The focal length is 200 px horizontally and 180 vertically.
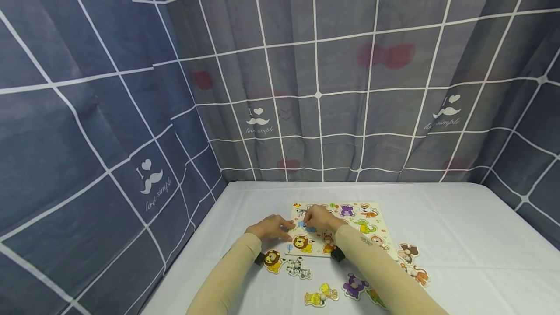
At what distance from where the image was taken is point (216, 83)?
2.246 ft

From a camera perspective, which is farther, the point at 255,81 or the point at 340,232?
the point at 255,81

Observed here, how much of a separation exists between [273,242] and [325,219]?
0.609 ft

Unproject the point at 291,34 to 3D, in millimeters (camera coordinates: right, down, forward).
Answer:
(26, -378, 559)

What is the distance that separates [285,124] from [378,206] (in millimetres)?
452

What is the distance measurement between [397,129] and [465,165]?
29.6 cm

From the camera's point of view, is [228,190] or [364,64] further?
[228,190]

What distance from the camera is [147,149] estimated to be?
18.58 inches

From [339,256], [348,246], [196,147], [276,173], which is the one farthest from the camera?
[276,173]

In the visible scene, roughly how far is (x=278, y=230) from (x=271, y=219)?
0.039 metres

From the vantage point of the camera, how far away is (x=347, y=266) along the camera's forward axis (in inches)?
20.39

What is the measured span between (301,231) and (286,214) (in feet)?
0.309

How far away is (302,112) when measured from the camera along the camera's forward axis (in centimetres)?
69.6

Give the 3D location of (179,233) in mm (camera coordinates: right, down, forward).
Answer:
(-305, 252, 597)

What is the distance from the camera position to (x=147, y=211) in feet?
1.480

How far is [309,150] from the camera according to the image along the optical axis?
0.781 m

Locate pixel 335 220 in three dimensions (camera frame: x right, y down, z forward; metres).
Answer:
(0.142, 0.188, 0.539)

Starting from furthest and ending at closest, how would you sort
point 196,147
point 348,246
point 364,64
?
point 196,147 → point 364,64 → point 348,246

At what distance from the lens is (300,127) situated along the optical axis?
28.71 inches

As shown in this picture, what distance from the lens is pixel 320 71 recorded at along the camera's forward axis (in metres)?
0.614

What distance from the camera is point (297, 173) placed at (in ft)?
2.840

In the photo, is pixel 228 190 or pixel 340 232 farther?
pixel 228 190

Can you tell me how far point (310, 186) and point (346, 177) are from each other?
0.516ft
